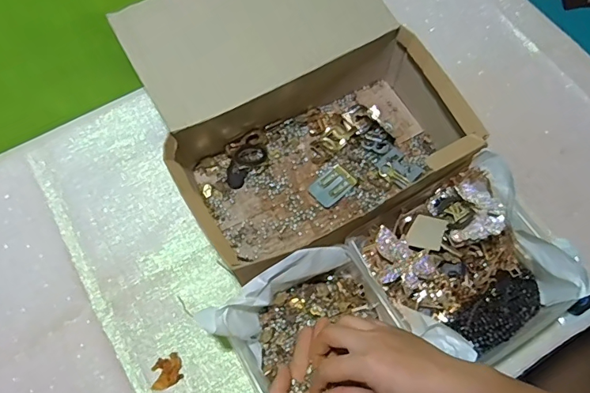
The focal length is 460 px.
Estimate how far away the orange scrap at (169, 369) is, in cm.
52.3
